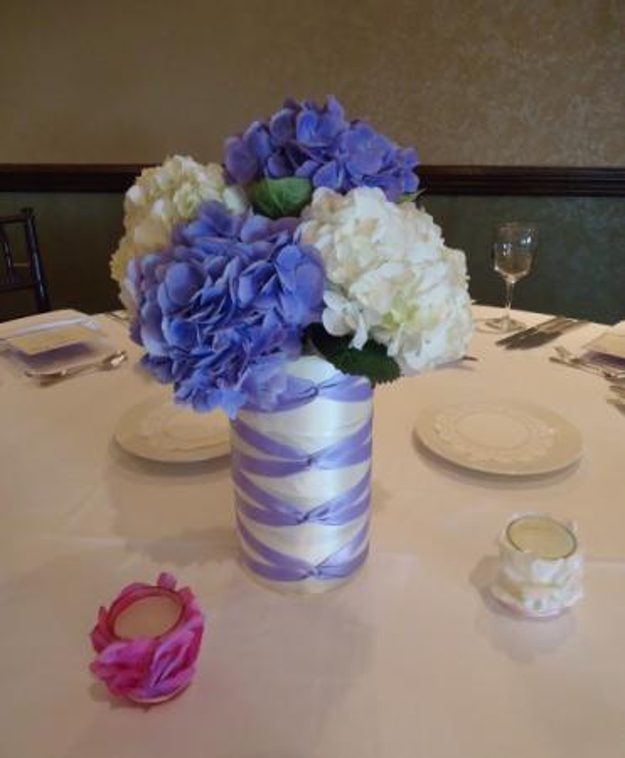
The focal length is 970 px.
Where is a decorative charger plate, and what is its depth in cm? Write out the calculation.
Position in the image: (501, 437)
Endpoints: (415, 427), (582, 447)
Size in pixels = √((582 - 415)² + (447 - 427)²) = 168 px
True size ≈ 18.1 cm
Distance = focal length × true size / size in pixels = 970 × 18.1 / 168 = 104.5 cm
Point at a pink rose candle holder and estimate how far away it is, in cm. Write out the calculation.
Position in the image: (149, 640)
Endpoints: (125, 696), (174, 578)
Size in pixels = √((174 - 125)² + (696 - 578)²) = 128 px
True size ≈ 9.3 cm
Distance = focal length × true size / size in pixels = 970 × 9.3 / 128 = 70.5 cm
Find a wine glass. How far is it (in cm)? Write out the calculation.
Position in the image: (512, 265)
Endpoints: (504, 332), (518, 221)
Size in pixels = √((518 - 504)² + (332 - 221)²) = 112 px
True size ≈ 17.1 cm
Distance = focal length × true size / size in pixels = 970 × 17.1 / 112 = 148.1 cm
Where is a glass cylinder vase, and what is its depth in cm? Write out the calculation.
Position in the image: (305, 480)
Endpoints: (293, 592), (317, 357)
Size in pixels = √((317 - 293)² + (592 - 357)²) = 236 px
True size ≈ 19.2 cm
Distance = focal length × true size / size in pixels = 970 × 19.2 / 236 = 78.9 cm
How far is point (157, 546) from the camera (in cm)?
87.6
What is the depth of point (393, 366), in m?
0.715
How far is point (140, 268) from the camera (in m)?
0.713
